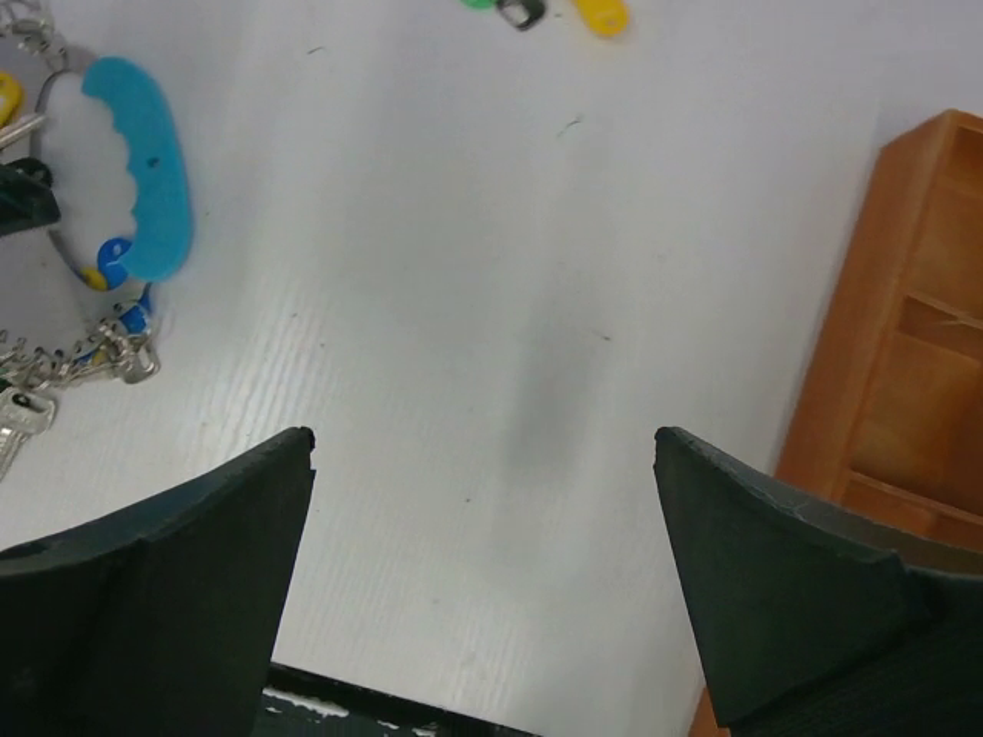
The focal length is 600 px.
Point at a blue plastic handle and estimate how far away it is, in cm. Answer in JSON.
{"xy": [114, 80], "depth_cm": 29.6}
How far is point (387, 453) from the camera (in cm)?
30.3
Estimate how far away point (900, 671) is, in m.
0.06
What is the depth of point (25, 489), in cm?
29.7
